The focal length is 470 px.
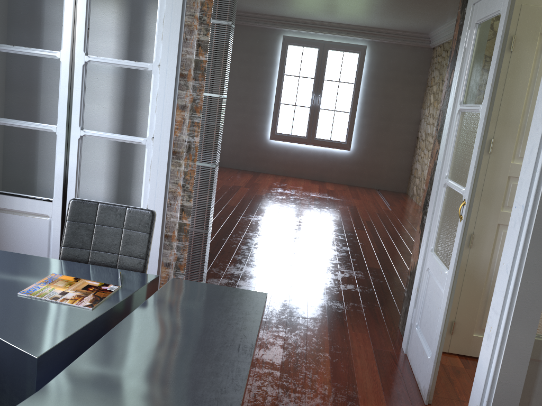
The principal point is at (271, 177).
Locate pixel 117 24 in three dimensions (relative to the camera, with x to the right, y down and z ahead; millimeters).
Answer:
(-986, -981, 3005)

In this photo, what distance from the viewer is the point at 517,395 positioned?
5.88 ft

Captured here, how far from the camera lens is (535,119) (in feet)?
5.63

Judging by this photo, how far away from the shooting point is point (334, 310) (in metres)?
3.55

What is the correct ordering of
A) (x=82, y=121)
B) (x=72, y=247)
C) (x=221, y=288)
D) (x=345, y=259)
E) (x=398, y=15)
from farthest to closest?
1. (x=398, y=15)
2. (x=345, y=259)
3. (x=82, y=121)
4. (x=72, y=247)
5. (x=221, y=288)

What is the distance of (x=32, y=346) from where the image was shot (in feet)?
4.81

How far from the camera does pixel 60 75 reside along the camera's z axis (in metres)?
2.74

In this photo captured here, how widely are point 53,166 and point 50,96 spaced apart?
47 cm

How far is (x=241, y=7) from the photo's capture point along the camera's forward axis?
8329 mm

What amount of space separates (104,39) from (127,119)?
53 centimetres

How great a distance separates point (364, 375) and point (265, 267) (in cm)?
164

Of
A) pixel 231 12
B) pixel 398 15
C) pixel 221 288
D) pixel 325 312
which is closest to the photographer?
pixel 221 288

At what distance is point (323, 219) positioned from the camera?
625 cm

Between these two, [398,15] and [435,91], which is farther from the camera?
[435,91]

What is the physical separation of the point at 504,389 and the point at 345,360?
119 centimetres

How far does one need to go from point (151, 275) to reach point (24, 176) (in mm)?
1666

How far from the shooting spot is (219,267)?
161 inches

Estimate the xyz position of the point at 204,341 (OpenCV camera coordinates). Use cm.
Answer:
(-23, 57, 162)

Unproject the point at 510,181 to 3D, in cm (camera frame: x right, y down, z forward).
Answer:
(148, 3, 290)

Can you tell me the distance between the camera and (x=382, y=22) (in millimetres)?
8063

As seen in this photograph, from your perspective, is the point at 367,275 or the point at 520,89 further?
the point at 367,275

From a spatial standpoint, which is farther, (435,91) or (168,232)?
(435,91)

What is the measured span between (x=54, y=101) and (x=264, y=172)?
21.0 ft
